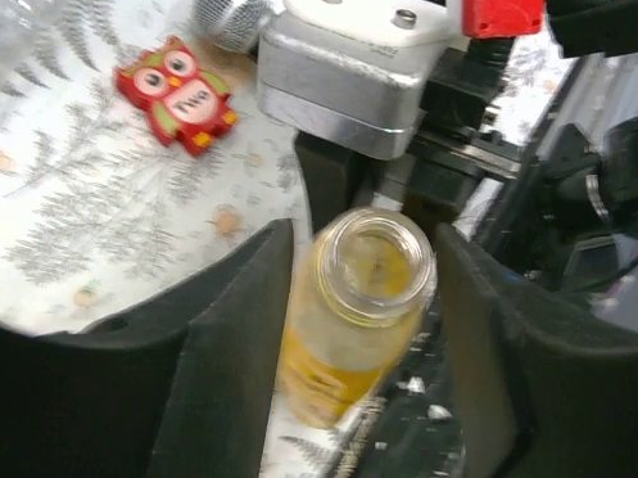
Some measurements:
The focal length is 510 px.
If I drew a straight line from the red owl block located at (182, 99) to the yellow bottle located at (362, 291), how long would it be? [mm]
224 millimetres
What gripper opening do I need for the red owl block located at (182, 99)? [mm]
68 millimetres
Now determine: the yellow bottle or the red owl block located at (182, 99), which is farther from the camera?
the red owl block
